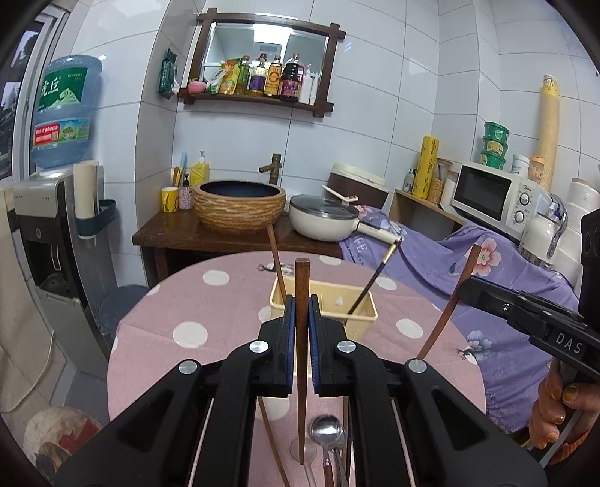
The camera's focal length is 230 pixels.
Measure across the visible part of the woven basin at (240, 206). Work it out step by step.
Real span ≈ 35.5 cm
Edges: (192, 206), (284, 206)
Apparent span = 284 − 192 = 92 px
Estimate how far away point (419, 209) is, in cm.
133.2
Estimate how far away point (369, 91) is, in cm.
104.7
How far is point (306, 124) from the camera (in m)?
1.082
